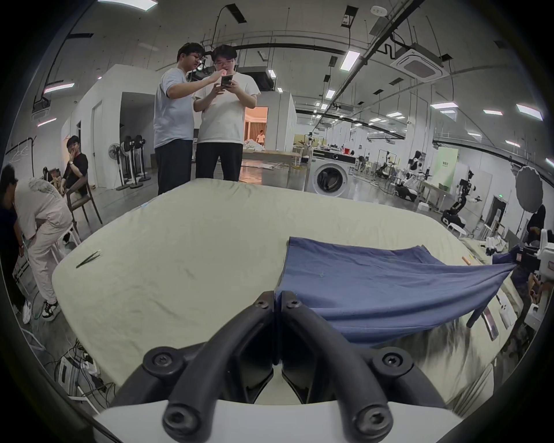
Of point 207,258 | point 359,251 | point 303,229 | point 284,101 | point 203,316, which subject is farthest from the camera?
point 284,101

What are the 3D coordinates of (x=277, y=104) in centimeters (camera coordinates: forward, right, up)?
(545.1, -1.1, 469.8)

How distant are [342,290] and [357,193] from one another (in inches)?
149.08

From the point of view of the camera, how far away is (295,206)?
793 mm

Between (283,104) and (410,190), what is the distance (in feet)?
18.133

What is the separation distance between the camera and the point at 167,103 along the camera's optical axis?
72.5 cm

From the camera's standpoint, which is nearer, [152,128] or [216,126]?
[216,126]

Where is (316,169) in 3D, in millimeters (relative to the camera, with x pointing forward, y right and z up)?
(1963, 493, 669)

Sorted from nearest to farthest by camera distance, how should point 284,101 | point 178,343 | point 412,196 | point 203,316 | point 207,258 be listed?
1. point 178,343
2. point 203,316
3. point 207,258
4. point 412,196
5. point 284,101

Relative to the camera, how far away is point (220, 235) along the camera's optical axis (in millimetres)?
510

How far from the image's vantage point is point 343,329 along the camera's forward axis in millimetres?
199

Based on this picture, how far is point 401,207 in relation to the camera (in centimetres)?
309.4

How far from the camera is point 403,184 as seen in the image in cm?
385.3

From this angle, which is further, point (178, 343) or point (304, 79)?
point (304, 79)

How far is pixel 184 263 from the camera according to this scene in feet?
1.228

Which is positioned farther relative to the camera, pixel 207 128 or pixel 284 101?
pixel 284 101

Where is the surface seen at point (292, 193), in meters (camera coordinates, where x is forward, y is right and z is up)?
(0.992, 0.090, 0.176)

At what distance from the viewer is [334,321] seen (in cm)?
21.7

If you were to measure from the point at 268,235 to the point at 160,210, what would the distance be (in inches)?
19.73

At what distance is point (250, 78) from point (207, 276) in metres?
1.523

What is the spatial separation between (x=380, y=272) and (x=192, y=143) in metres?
1.340

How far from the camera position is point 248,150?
1.978 metres

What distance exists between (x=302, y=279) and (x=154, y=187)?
3496 millimetres
